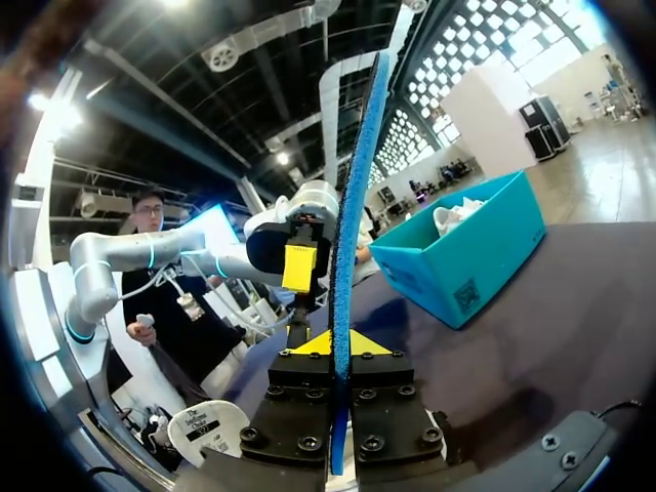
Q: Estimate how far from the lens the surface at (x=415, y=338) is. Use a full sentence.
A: The surface at (x=415, y=338) appears at a camera distance of 1 ft.
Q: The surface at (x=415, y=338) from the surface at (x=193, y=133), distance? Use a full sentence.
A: Measured point to point, the surface at (x=415, y=338) and the surface at (x=193, y=133) are 21 ft apart.
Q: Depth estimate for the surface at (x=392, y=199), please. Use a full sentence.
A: From the lens, the surface at (x=392, y=199) is about 24 ft away.
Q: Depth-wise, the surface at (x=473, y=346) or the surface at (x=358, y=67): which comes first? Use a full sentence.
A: Of the surface at (x=473, y=346) and the surface at (x=358, y=67), the camera is closer to the surface at (x=473, y=346).
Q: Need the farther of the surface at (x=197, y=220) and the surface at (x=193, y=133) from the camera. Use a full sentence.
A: Given the surface at (x=197, y=220) and the surface at (x=193, y=133), the farther one from the lens is the surface at (x=193, y=133).
